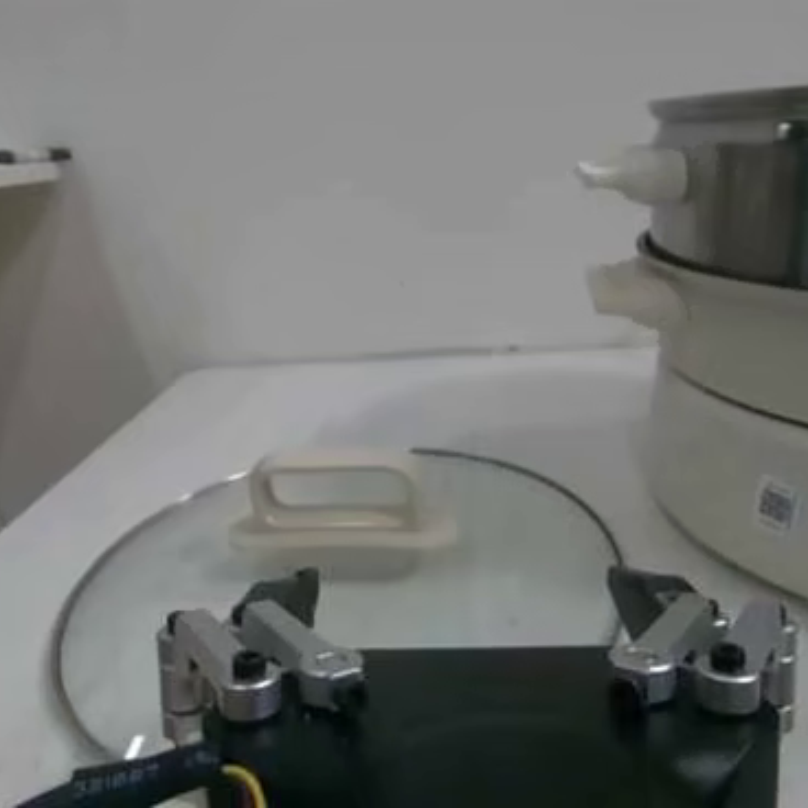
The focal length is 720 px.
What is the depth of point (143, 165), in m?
0.691
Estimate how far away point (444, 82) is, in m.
0.639
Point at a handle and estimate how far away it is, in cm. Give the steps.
Pixel: (282, 517)
Edges: (333, 449), (333, 528)
Apparent span = 528 − 449 = 79 px
True span ≈ 4.2 cm
Distance = focal length × true span / apparent span = 720 × 4.2 / 79 = 38.3 cm
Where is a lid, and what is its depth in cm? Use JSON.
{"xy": [506, 587], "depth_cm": 36.4}
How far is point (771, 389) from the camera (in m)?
0.310
